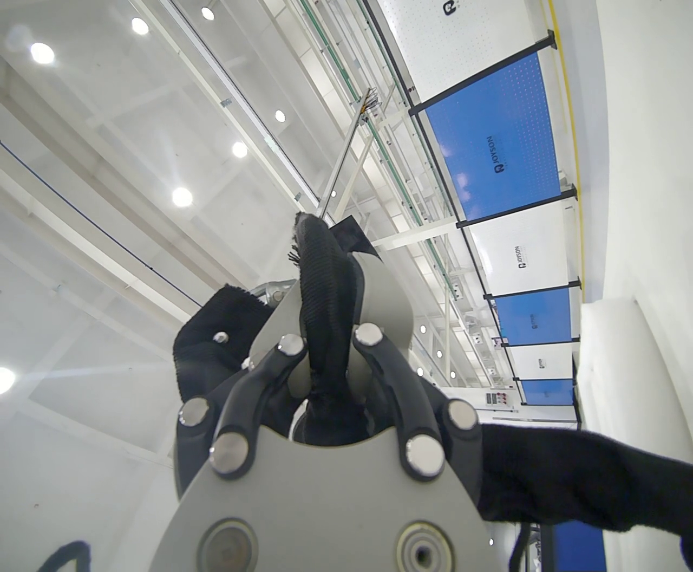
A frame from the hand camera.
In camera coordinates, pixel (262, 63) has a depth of 396.7 cm.
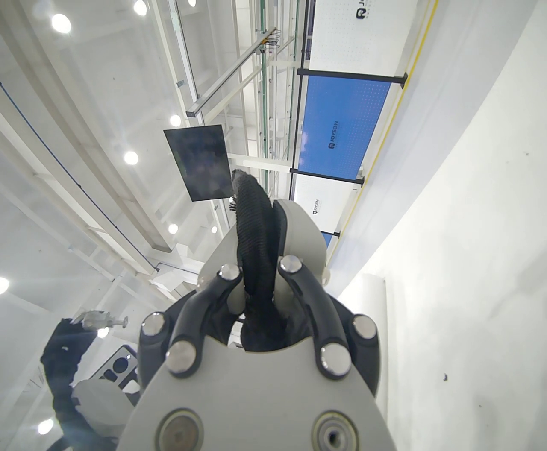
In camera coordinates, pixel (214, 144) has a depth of 293.6 cm.
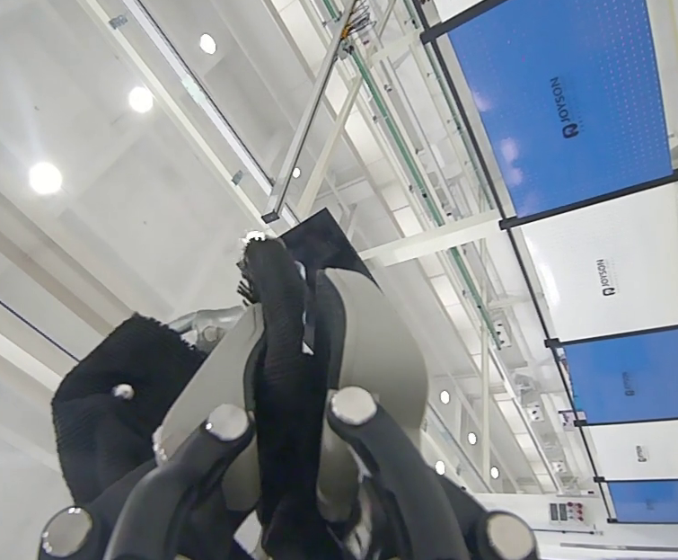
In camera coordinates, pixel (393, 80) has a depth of 481.2 cm.
